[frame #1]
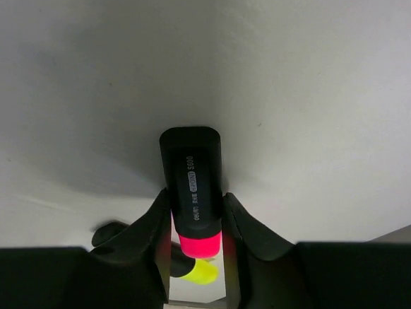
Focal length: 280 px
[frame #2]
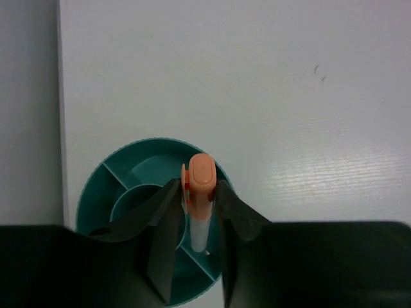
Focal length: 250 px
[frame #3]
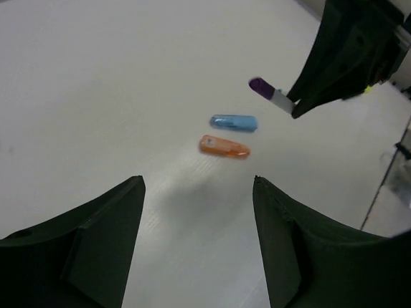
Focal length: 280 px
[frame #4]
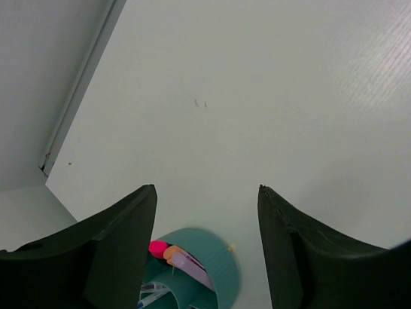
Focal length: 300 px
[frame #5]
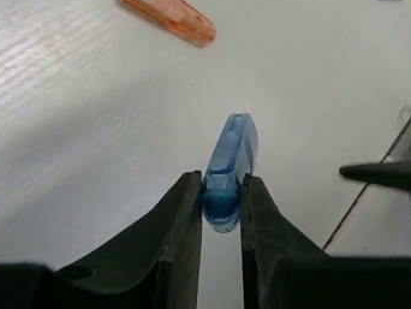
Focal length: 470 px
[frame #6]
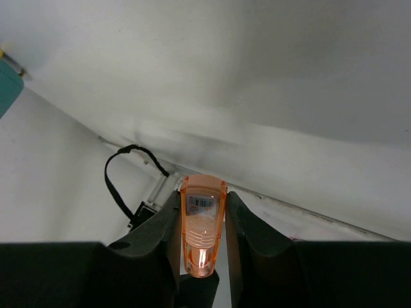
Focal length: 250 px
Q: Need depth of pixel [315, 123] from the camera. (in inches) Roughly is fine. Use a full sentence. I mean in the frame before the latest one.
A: Relative to the camera, pixel [315, 123] sits at a depth of 19in.
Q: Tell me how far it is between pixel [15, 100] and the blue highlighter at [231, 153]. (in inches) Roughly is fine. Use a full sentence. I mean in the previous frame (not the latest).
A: Measured in 3D, the distance from pixel [15, 100] to the blue highlighter at [231, 153] is 7in.
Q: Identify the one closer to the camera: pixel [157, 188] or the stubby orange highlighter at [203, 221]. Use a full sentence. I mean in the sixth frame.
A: Between pixel [157, 188] and the stubby orange highlighter at [203, 221], the lens is nearest to the stubby orange highlighter at [203, 221].
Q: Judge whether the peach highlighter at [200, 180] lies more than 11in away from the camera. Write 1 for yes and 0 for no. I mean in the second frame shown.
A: 0
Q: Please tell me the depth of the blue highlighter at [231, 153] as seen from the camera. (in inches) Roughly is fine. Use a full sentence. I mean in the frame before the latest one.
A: Relative to the camera, the blue highlighter at [231, 153] sits at a depth of 6in.
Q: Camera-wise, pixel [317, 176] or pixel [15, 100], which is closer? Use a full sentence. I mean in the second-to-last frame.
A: From the camera's viewpoint, the closer of pixel [317, 176] and pixel [15, 100] is pixel [15, 100].
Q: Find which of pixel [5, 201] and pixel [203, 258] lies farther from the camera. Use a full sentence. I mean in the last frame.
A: Out of pixel [5, 201] and pixel [203, 258], the one further from the camera is pixel [5, 201].
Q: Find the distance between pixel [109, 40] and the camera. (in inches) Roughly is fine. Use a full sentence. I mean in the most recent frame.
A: By my estimate, pixel [109, 40] is 7in from the camera.
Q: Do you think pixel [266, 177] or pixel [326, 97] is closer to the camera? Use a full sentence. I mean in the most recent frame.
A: For pixel [266, 177] versus pixel [326, 97], closer to the camera is pixel [326, 97].
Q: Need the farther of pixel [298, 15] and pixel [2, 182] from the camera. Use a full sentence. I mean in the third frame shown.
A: Comparing how far pixel [298, 15] and pixel [2, 182] are from the camera, the farther is pixel [298, 15].
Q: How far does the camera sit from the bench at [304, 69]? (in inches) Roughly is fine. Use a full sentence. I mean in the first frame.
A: The image puts the bench at [304, 69] at a depth of 4in.
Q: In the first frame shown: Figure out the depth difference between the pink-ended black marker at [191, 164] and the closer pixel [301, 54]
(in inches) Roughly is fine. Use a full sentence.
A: The depth offset of the pink-ended black marker at [191, 164] relative to pixel [301, 54] is 1in.
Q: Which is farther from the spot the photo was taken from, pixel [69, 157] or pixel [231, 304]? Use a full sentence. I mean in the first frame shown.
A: Between pixel [69, 157] and pixel [231, 304], the object deeper in the scene is pixel [69, 157].
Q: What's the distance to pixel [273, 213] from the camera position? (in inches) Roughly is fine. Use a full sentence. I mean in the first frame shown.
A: Pixel [273, 213] has a depth from the camera of 7in.
